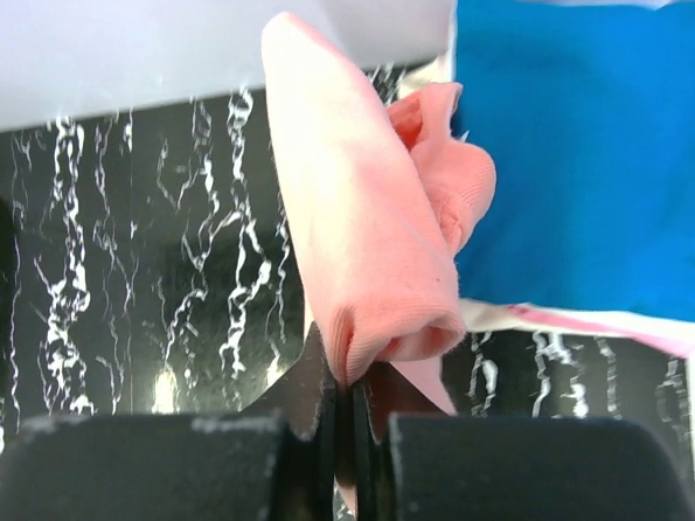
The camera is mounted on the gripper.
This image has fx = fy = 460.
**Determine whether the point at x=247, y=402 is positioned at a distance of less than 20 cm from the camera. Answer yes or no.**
No

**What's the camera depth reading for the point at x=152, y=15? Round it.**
~34 cm

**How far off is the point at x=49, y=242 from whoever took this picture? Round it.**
~51 cm

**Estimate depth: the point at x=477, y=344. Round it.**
~39 cm

